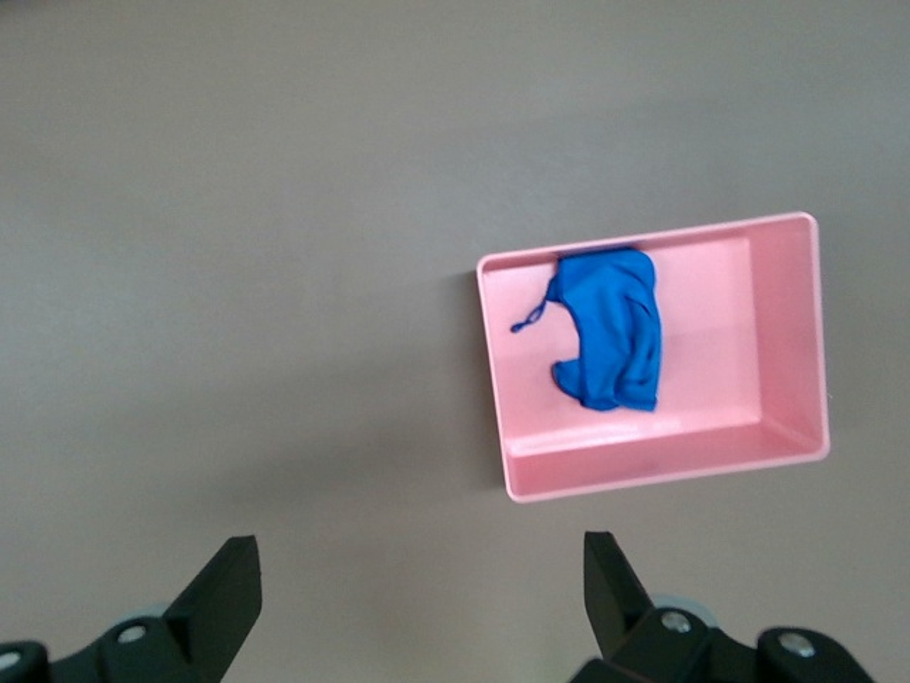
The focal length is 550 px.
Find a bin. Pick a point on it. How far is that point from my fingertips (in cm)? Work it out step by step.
Where the fingertips would meet: pixel (422, 544), depth ≈ 16.4 cm
Bin: pixel (798, 342), depth ≈ 56.8 cm
Ahead = object depth − fingertip depth = 56.8 − 16.4 = 40.4 cm
Right of the fingertips ≈ 36.4 cm
Down from the fingertips ≈ -6.1 cm
Distance = √(ahead² + right² + down²) = √(40.4² + 36.4² + (-6.1)²) = 54.7 cm
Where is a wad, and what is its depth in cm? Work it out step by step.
Position in the image: (612, 326)
Edge pixels: (587, 252), (587, 407)
Apparent size = 407 − 252 = 155 px
True size ≈ 17.2 cm
Distance = focal length × true size / apparent size = 550 × 17.2 / 155 = 61.0 cm
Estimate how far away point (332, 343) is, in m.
0.622
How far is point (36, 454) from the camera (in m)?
0.637
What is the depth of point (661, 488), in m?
0.651
